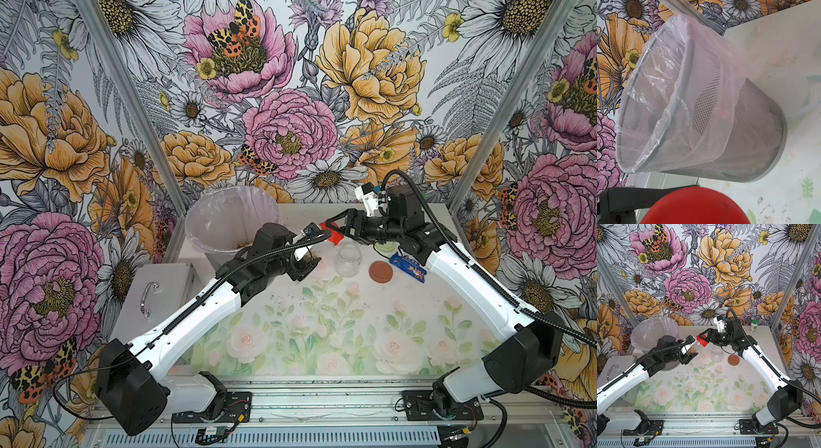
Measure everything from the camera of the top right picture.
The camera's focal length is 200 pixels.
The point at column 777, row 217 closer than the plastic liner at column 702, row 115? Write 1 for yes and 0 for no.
0
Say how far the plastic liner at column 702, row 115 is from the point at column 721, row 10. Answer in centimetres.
approx. 53.2 cm
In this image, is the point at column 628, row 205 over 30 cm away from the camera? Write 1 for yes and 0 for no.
0
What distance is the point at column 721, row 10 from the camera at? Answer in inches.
approx. 27.0 in
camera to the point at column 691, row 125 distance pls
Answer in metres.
approx. 0.253 m
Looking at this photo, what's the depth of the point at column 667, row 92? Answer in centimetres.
approx. 45.9 cm
